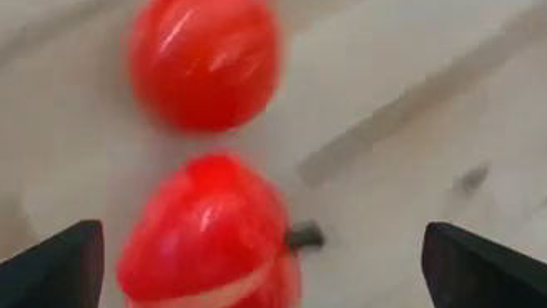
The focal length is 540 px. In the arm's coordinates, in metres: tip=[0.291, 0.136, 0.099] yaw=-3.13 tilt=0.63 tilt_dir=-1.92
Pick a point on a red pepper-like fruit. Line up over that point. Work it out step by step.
Red pepper-like fruit: pixel (211, 268)
Where the gripper would land: (215, 253)
Offset right in the picture: about -0.001 m
Offset up in the picture: about -0.004 m
Picture right, in the arm's axes = (cos(yaw), sin(yaw)) = (cos(-3.13), sin(-3.13)) = (-1.000, -0.012)
Picture up, in the arm's axes = (-sin(yaw), cos(yaw)) = (0.012, -1.000)
Move = offset right * picture right + offset up * picture up = -0.001 * (-1.000, -0.012) + (-0.004) * (0.012, -1.000) = (0.001, 0.004) m
Goal = tip + move = (0.291, 0.136) + (0.001, 0.004) = (0.292, 0.140) m
Distance to move = sqrt(0.001^2 + 0.004^2) = 0.004 m
Lined up before moving (within 0.02 m)? 0.004 < 0.02, so yes
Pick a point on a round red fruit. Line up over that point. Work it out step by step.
Round red fruit: pixel (203, 52)
Where the gripper would land: (215, 253)
Offset right in the picture: about -0.003 m
Offset up in the picture: about 0.061 m
Picture right, in the arm's axes = (cos(yaw), sin(yaw)) = (cos(-3.13), sin(-3.13)) = (-1.000, -0.012)
Picture up, in the arm's axes = (-sin(yaw), cos(yaw)) = (0.012, -1.000)
Move = offset right * picture right + offset up * picture up = -0.003 * (-1.000, -0.012) + 0.061 * (0.012, -1.000) = (0.004, -0.061) m
Goal = tip + move = (0.291, 0.136) + (0.004, -0.061) = (0.295, 0.075) m
Distance to move = sqrt(0.004^2 + (-0.061)^2) = 0.061 m
Lined up before moving (within 0.02 m)? 0.061 >= 0.02, so no
